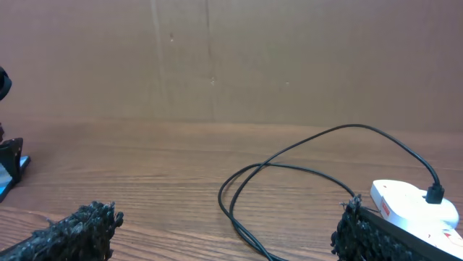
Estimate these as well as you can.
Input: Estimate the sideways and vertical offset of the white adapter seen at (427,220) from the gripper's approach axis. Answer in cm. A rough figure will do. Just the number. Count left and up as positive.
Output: [-21, -12]
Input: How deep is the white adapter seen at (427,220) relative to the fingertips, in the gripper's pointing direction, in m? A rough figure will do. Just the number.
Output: 0.12
